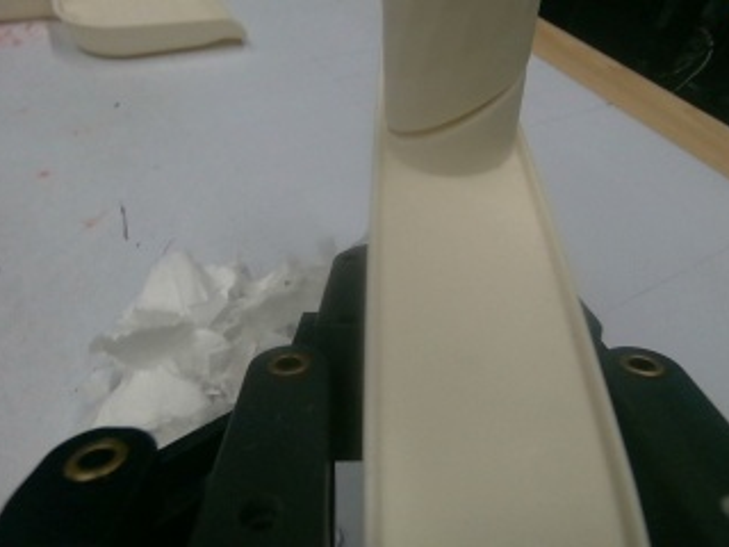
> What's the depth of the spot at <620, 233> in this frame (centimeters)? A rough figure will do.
Depth: 22 cm.
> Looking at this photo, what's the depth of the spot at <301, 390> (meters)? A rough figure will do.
Roughly 0.07 m from the viewpoint.
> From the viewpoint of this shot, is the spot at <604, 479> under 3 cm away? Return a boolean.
false
